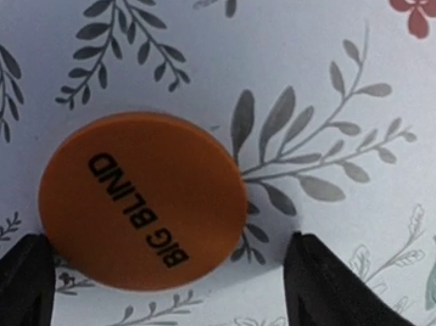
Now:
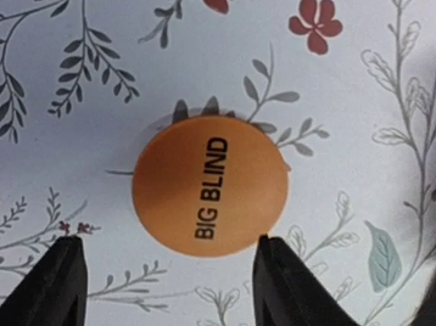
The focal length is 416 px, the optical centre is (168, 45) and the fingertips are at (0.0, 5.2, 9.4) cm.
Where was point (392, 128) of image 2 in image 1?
out of view
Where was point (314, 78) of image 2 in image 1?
[410, 68]
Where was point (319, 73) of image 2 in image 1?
[416, 62]
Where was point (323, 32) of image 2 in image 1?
[425, 10]
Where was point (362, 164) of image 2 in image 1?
out of view
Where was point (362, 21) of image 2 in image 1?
out of view
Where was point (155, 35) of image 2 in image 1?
out of view
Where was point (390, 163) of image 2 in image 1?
out of view
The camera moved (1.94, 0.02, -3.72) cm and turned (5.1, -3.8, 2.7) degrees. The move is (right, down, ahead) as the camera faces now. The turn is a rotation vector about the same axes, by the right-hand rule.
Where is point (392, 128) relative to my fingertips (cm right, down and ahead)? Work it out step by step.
In image 1: out of view, so can't triangulate
Depth by eye ≈ 12.0 cm
Right of the camera ≈ 7.3 cm
Down from the camera ≈ 2.7 cm
Offset = (right, down, depth) − fingertips = (7.3, 2.7, 12.0) − (0.0, 5.2, 9.4) = (7.3, -2.5, 2.6) cm
Between the fingers? no
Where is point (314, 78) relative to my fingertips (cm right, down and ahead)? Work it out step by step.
In image 1: (410, 68)
Lens distortion: too large to triangulate
Depth by eye ≈ 12.0 cm
Right of the camera ≈ 4.4 cm
Down from the camera ≈ 1.0 cm
Offset = (right, down, depth) − fingertips = (4.4, 1.0, 12.0) − (0.0, 5.2, 9.4) = (4.4, -4.2, 2.6) cm
Between the fingers? no
